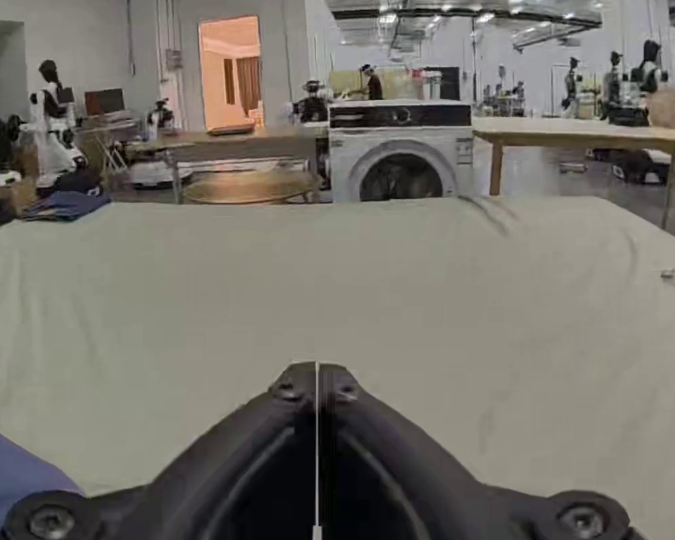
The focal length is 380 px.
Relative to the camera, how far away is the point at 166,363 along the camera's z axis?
0.46 meters

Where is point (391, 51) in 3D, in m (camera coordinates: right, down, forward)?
(1.208, -4.550, 7.091)

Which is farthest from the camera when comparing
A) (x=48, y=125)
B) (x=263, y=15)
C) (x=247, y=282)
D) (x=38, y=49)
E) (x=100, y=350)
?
(x=263, y=15)

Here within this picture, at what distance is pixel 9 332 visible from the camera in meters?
0.47

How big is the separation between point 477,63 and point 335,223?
301.97 inches

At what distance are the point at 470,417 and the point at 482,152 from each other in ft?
4.48

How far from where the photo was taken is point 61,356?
44.4 cm

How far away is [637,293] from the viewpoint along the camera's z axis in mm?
538

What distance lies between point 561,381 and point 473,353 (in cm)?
11.8

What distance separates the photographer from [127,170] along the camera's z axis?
4.01m

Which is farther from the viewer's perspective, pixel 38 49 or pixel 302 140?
pixel 38 49

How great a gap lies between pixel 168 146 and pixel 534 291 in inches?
63.00

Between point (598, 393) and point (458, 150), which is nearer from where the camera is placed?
point (598, 393)

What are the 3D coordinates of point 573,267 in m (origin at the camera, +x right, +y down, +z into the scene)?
(0.450, 0.013, 0.649)

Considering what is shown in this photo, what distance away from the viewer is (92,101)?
13.872 feet

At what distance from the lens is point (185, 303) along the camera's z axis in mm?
599

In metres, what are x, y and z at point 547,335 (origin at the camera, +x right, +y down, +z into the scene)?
(0.290, 0.101, 0.484)

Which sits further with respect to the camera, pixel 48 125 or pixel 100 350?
pixel 48 125

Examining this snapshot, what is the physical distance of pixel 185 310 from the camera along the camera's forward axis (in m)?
0.58

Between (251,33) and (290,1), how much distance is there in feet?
3.14

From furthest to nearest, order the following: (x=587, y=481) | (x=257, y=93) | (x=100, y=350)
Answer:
(x=257, y=93)
(x=100, y=350)
(x=587, y=481)

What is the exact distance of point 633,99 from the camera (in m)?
3.12

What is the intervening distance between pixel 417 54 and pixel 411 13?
90.6cm
